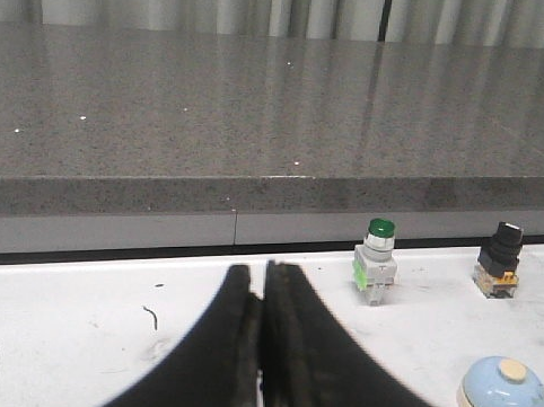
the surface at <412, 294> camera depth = 21.9 in.
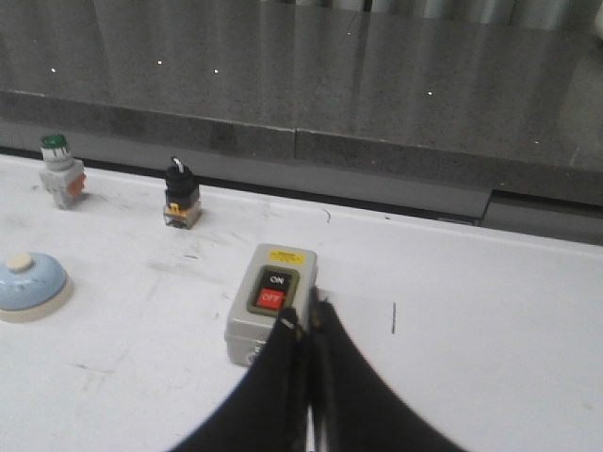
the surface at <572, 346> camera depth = 16.0 in.
